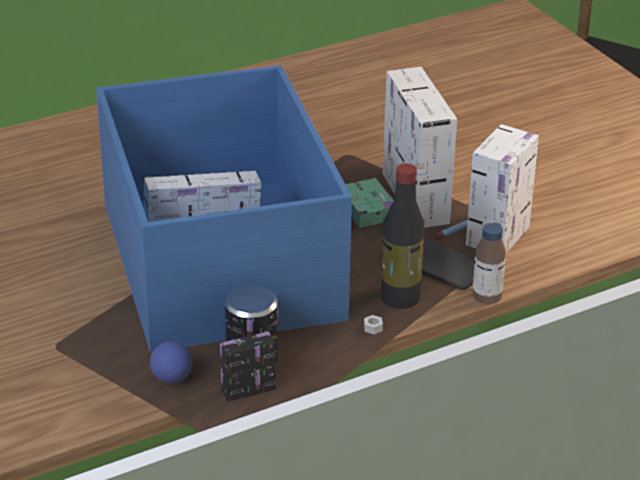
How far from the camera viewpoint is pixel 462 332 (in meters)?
3.755

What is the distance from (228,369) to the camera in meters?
2.281

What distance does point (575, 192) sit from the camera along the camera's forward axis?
2768mm

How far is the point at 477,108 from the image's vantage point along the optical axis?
9.820 feet

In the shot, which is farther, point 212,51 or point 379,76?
point 212,51

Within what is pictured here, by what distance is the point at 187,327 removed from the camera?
7.862 feet

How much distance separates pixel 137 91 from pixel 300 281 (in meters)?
0.441

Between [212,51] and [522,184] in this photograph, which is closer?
[522,184]

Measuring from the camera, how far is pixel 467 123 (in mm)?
2949

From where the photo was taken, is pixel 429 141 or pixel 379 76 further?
pixel 379 76

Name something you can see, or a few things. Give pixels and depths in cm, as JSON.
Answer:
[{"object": "nut", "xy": [373, 324], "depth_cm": 246.1}]

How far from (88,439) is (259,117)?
26.93 inches

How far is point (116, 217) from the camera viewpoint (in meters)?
2.578

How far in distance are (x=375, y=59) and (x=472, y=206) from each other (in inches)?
25.09

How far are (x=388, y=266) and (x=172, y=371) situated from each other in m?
0.372

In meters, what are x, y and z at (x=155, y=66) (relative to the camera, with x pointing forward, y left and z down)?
(4.760, 0.473, -0.499)

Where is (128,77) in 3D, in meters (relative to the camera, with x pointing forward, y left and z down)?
(4.706, 0.545, -0.462)

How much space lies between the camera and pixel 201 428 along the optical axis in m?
2.267
